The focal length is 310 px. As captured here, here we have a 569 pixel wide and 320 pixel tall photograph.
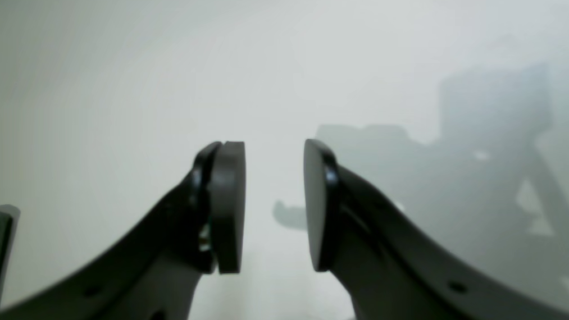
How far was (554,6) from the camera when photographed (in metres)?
0.175

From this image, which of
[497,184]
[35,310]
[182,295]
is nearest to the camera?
[35,310]

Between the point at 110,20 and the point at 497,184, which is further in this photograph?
the point at 110,20

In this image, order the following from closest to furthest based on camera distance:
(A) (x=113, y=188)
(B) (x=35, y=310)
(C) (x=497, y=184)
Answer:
(B) (x=35, y=310) → (C) (x=497, y=184) → (A) (x=113, y=188)

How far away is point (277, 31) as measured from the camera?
22.5cm

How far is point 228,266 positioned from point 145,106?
0.202 meters

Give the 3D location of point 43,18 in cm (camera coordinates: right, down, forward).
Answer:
(-25.5, -15.0, 31.5)

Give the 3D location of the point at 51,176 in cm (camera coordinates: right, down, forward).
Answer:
(-20.9, 1.4, 26.6)

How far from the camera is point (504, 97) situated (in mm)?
174

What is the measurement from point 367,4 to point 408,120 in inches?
3.31

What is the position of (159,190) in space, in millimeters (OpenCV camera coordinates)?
(-95, 23, 228)

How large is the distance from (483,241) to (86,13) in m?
0.374

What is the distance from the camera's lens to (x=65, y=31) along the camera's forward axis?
0.981 ft

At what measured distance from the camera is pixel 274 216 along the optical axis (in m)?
0.198

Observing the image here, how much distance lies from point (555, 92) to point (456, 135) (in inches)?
2.02

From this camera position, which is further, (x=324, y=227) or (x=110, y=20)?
(x=110, y=20)

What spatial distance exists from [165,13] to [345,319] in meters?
0.270

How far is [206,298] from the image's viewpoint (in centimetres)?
20.0

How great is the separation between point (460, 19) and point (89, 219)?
0.300 m

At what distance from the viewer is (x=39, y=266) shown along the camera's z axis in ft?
0.819

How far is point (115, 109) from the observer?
0.847 ft

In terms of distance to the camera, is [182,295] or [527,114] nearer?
[182,295]

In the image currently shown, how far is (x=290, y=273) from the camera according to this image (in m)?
0.189
